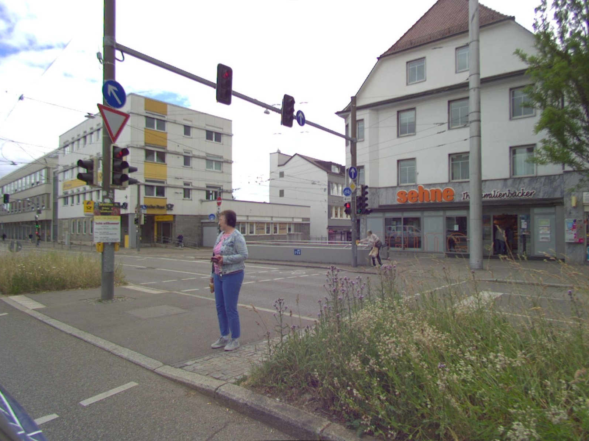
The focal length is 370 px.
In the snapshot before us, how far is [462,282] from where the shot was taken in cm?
1189

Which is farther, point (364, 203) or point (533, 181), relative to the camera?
point (533, 181)

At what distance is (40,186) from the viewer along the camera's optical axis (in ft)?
194

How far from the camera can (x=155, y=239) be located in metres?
42.7

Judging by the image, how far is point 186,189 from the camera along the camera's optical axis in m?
40.4

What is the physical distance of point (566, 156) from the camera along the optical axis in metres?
12.9

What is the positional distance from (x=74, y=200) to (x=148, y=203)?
17.2 meters

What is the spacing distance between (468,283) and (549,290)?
6.78 feet

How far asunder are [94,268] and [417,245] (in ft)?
55.7

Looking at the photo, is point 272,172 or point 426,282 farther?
point 272,172

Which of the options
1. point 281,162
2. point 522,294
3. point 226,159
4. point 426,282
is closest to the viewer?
point 522,294

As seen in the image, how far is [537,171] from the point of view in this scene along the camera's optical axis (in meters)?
18.2

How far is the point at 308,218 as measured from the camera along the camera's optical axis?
51.8 meters

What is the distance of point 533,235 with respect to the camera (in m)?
18.0

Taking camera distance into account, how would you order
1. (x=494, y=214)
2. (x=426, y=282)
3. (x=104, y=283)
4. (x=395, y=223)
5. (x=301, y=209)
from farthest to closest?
1. (x=301, y=209)
2. (x=395, y=223)
3. (x=494, y=214)
4. (x=426, y=282)
5. (x=104, y=283)

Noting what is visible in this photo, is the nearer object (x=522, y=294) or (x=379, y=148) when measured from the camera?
(x=522, y=294)

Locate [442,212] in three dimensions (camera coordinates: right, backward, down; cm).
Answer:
(837, -2070, -43)

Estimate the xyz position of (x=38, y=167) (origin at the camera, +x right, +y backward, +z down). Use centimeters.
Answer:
(-4233, -6078, -861)

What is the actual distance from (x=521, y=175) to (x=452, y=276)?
8925 millimetres

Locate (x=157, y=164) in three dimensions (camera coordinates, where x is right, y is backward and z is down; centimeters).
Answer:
(-1421, -3802, -567)

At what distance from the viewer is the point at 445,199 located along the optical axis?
810 inches

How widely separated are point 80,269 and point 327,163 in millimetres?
51139

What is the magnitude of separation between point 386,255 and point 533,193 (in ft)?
25.4
